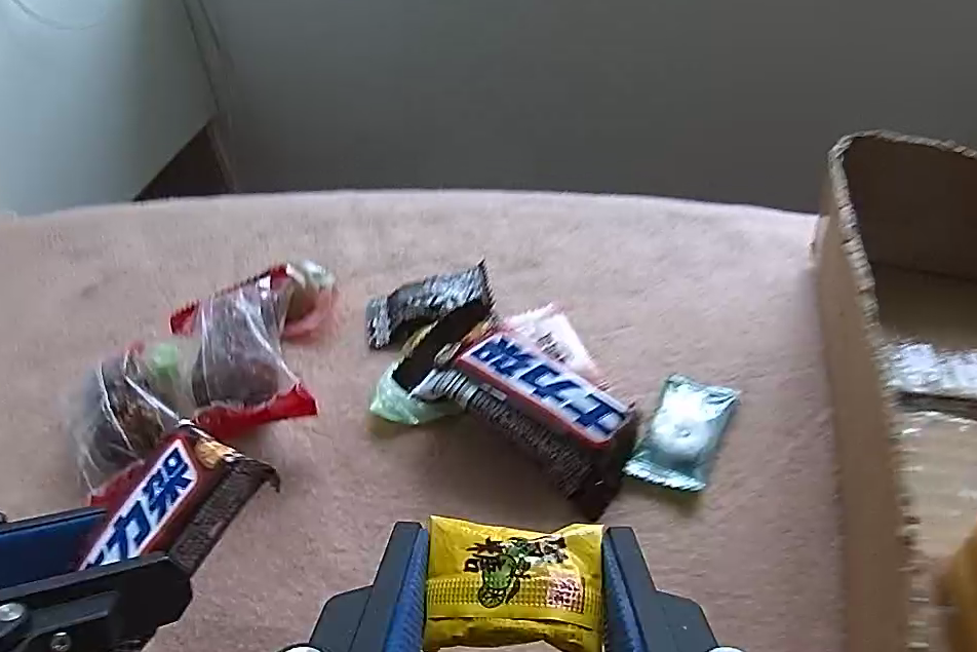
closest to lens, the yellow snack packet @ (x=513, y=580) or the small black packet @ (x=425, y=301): the yellow snack packet
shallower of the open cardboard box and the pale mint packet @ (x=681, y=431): the open cardboard box
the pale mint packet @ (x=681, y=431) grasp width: 26 mm
